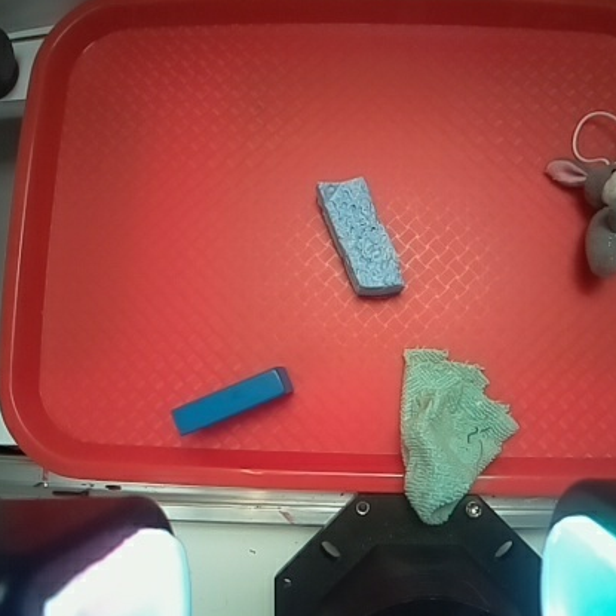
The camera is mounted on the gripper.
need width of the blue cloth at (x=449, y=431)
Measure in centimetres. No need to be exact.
6
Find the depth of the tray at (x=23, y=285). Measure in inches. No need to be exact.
11
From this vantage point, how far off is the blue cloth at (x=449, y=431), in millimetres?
268
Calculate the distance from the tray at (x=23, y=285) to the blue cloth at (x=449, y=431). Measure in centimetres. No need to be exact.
26
